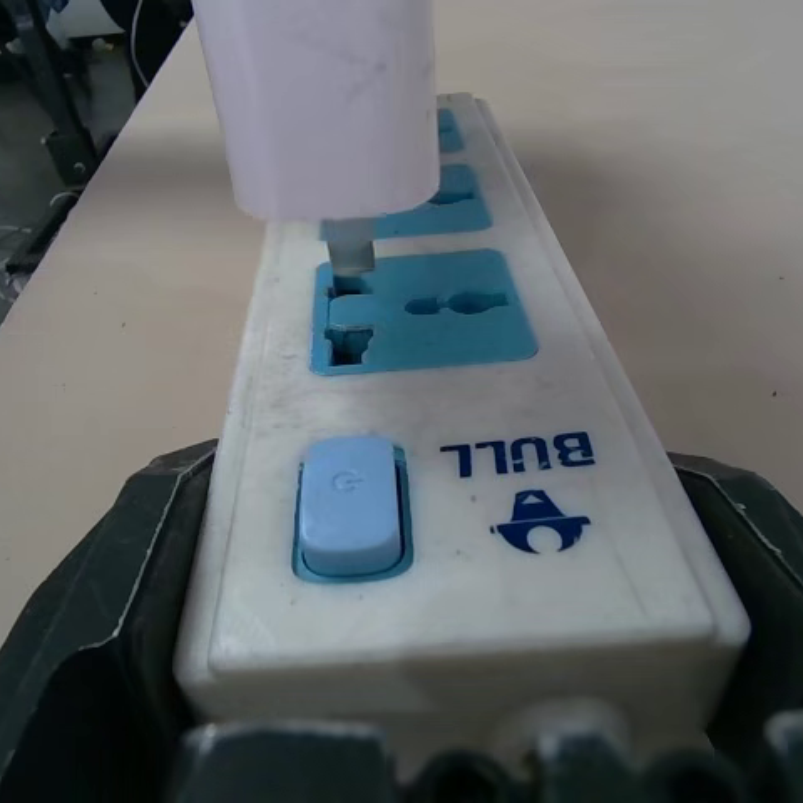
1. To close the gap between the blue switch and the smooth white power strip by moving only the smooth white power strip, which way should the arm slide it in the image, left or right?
left
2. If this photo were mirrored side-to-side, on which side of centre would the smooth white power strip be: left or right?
left
